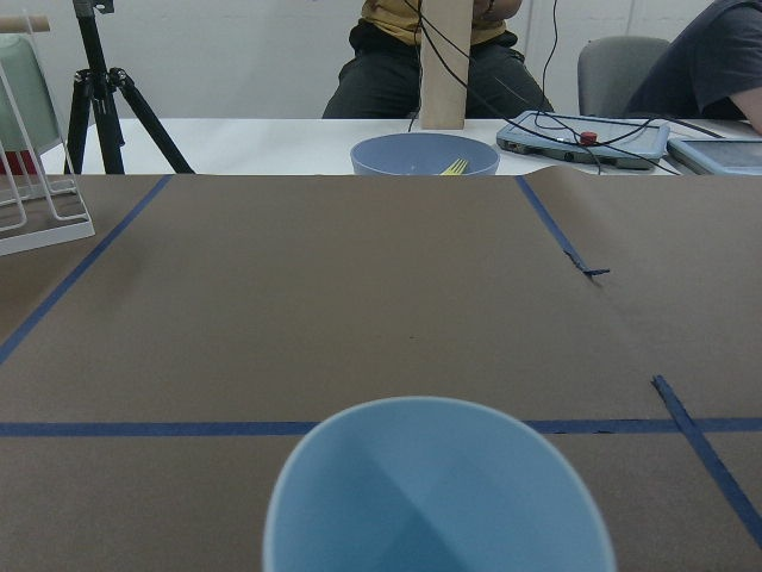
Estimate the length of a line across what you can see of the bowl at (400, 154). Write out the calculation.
Actual size: about 19.7 cm
Edge pixels: (350, 153), (497, 153)
Size in pixels = 497 - 350 = 147 px
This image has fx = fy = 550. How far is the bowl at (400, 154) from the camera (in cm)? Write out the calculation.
Depth = focal length * actual size / size in pixels = 550 * 19.7 / 147 = 73.7 cm
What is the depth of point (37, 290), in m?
0.414
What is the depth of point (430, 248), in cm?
47.8
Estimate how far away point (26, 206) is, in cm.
53.1
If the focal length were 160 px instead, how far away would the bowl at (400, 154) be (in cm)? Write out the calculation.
Depth = focal length * actual size / size in pixels = 160 * 19.7 / 147 = 21.4 cm
